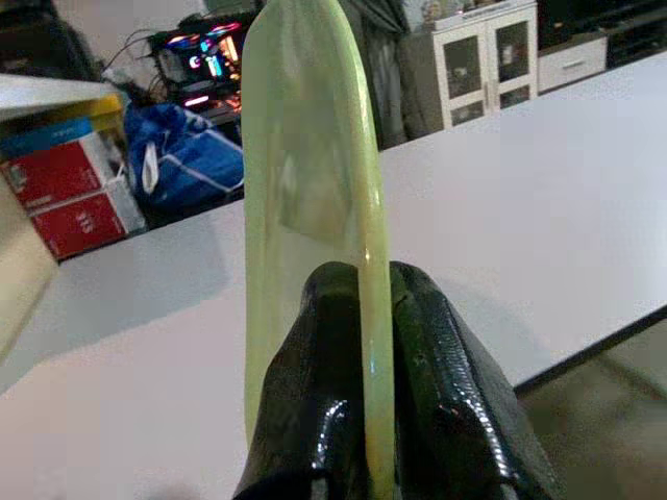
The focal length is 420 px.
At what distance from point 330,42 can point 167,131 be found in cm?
93.2

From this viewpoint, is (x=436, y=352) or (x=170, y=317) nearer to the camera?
(x=436, y=352)

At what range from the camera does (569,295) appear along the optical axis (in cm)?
33.4

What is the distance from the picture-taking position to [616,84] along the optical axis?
863 mm

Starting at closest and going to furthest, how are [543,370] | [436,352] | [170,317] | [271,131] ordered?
[436,352] → [271,131] → [543,370] → [170,317]

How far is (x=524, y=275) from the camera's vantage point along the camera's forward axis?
1.223 feet

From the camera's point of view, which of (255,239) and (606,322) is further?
(606,322)

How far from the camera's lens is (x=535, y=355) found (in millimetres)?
288

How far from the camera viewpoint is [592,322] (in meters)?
0.30

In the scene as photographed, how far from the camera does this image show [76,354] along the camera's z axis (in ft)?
1.54

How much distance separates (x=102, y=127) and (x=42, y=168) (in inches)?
5.78

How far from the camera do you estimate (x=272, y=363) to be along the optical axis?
0.07m

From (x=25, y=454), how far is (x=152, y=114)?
0.74 meters

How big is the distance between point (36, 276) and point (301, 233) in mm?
791

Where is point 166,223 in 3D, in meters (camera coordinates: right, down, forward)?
(-0.367, -0.047, 0.921)

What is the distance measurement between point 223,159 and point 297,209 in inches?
32.33

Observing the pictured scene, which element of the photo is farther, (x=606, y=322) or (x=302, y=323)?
(x=606, y=322)

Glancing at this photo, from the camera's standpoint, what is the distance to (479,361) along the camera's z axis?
0.206ft

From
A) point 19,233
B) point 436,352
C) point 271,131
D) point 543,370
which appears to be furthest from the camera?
point 19,233

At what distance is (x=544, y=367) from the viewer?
0.908 feet

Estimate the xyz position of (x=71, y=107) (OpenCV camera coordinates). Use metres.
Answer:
(-0.561, -0.293, 0.896)

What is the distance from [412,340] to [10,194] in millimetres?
958

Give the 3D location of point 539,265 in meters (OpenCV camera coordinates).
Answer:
(0.185, 0.018, 0.381)
